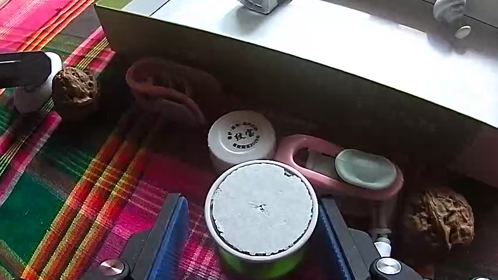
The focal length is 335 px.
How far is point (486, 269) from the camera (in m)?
0.101
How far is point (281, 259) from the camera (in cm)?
8.8
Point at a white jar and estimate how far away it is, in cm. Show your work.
Pixel: (243, 137)
Opposite edges: (208, 146), (273, 129)
Size in the image = √((273 - 208)² + (146 - 129)²) = 67 px
Real size ≈ 2.7 cm
Distance = focal length × real size / size in the image = 335 × 2.7 / 67 = 13.5 cm
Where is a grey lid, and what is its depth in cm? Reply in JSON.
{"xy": [260, 219], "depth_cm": 9.5}
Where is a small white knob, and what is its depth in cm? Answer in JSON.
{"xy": [448, 7], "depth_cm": 18.1}
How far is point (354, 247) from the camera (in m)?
0.083
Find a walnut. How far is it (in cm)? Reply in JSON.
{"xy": [75, 89], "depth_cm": 14.9}
